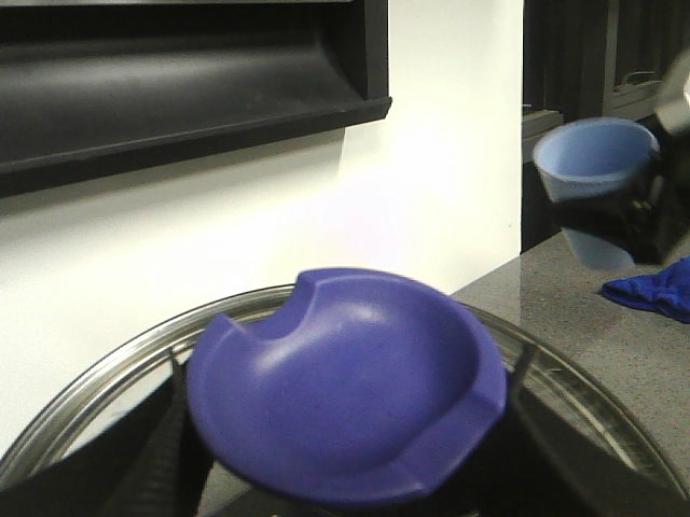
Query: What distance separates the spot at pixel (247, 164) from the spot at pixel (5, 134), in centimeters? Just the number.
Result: 23.0
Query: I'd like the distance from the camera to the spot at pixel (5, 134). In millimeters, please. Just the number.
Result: 346
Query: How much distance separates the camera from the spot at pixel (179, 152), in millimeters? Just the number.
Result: 419
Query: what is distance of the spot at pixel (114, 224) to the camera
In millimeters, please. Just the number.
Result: 462
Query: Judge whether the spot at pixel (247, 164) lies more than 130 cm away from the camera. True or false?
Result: false
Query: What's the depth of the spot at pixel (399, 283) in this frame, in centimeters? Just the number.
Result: 12.0
